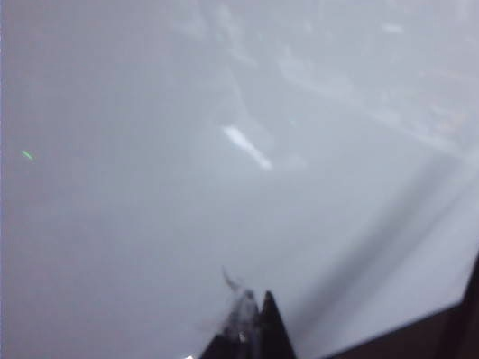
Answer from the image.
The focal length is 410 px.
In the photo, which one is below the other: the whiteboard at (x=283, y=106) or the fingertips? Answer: The fingertips.
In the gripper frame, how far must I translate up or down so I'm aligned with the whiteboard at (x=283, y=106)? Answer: 10.5 centimeters down.
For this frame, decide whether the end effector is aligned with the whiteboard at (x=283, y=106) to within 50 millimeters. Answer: No.
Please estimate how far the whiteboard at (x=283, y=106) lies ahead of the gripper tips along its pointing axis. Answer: Roughly 35.2 centimeters.
